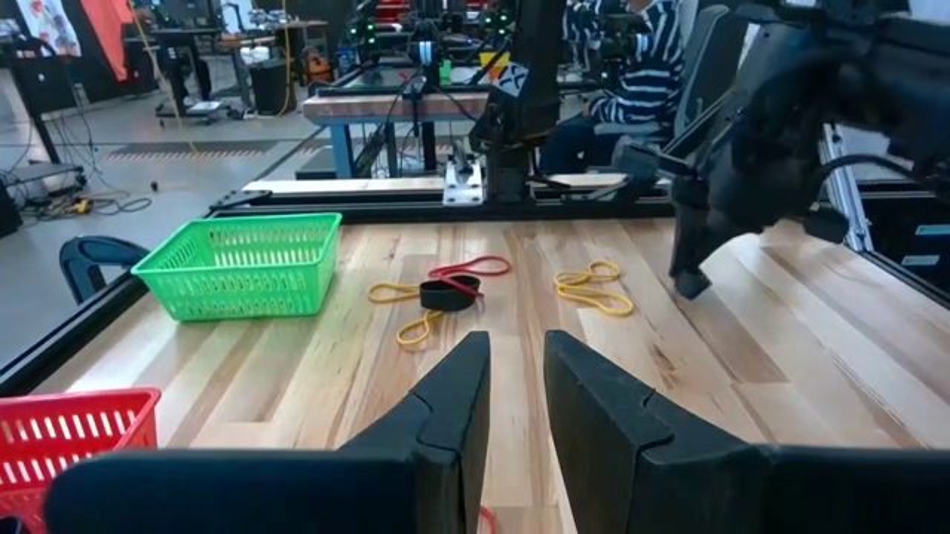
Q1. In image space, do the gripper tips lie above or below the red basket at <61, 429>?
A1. The gripper tips appear above the red basket at <61, 429> in the camera image.

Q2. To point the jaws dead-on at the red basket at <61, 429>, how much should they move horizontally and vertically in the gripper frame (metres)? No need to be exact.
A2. The sideways and vertical offset from the gripper's axis to the red basket at <61, 429> is 0.23 metres to the left and 0.11 metres down.

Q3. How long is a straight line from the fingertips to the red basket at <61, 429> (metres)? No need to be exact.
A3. It measures 0.28 metres.

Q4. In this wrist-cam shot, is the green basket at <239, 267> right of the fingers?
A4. nope

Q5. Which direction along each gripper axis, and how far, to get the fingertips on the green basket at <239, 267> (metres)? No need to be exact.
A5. Shift 0.20 metres to the left, 0.07 metres down and 0.26 metres forward.

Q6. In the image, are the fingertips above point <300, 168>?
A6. Nope.

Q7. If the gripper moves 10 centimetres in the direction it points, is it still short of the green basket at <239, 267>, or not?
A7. yep

